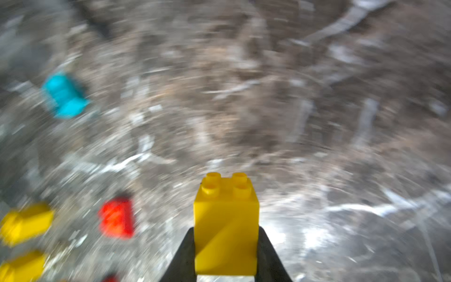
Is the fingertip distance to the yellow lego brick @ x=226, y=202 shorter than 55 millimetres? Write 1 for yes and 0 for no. 1
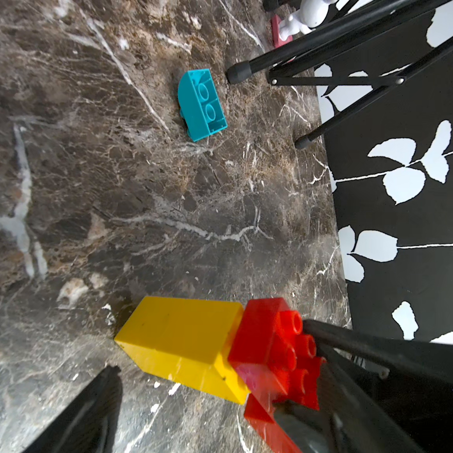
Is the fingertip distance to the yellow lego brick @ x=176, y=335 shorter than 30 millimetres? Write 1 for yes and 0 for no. 0
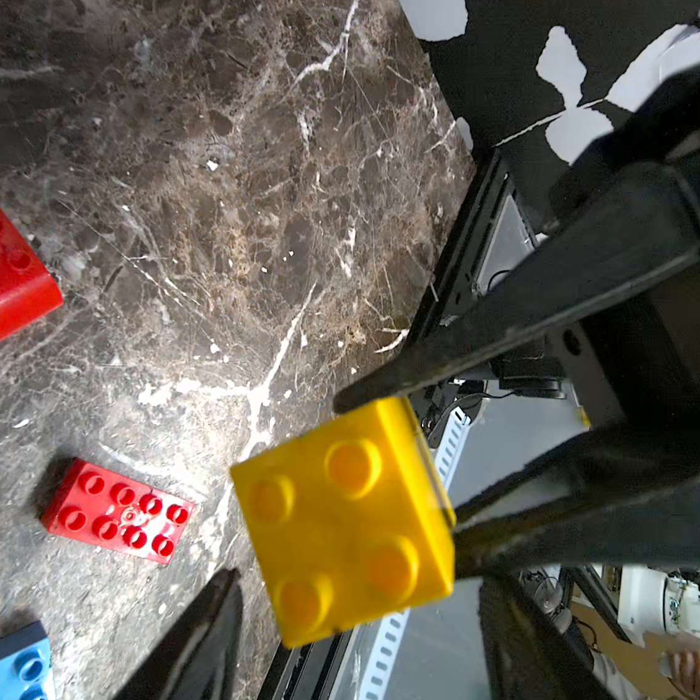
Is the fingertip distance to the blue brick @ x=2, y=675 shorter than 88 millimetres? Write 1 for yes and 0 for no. 0
